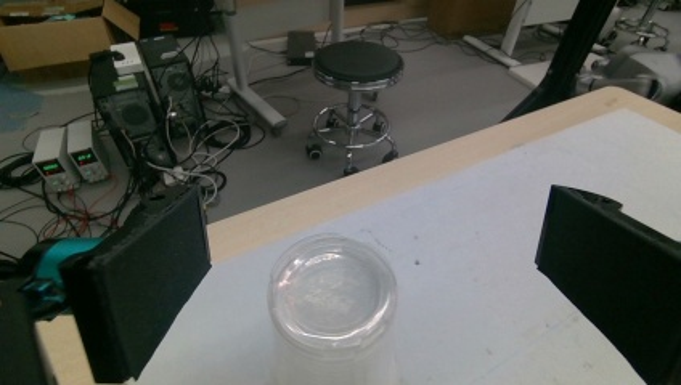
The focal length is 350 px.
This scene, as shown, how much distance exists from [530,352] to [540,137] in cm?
38.1

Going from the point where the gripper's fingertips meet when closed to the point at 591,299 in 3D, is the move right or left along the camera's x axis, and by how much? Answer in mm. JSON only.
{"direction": "right", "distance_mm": 48}

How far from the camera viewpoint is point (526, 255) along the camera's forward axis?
0.370m

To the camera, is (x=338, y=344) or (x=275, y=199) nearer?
(x=338, y=344)

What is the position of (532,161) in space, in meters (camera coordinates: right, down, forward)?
(0.267, -0.044, 0.483)

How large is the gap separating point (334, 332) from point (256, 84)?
6.471 ft

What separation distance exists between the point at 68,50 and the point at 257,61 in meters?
0.963

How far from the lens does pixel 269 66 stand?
209.0 cm

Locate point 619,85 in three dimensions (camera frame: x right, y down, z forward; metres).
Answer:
(1.306, -0.501, 1.620)

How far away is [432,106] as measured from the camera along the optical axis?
1.780 m

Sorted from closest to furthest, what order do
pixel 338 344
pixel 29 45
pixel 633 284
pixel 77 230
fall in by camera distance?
pixel 633 284 < pixel 338 344 < pixel 77 230 < pixel 29 45

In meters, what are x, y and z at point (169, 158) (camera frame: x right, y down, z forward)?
(-0.669, -0.135, 1.357)

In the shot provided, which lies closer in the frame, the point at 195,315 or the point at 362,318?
the point at 362,318

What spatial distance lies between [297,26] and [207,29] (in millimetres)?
957

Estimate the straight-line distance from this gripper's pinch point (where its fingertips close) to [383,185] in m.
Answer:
0.362

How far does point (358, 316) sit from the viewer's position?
0.128 metres

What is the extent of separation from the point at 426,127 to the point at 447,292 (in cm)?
140.3

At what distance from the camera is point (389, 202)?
421 mm

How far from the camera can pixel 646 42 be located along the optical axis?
7.187 feet

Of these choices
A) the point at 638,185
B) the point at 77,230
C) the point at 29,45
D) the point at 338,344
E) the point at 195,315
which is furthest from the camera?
the point at 29,45

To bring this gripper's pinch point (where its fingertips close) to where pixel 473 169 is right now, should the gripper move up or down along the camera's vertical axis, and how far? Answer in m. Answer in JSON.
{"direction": "up", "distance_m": 0.039}

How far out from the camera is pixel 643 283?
68 millimetres

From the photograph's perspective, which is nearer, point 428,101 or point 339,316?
point 339,316

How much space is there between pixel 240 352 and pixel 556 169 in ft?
1.485

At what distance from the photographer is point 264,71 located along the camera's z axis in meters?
2.044

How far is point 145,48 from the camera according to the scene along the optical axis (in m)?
1.419

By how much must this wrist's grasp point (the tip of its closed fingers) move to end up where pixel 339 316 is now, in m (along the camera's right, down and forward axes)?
(-0.010, 0.039, 0.015)
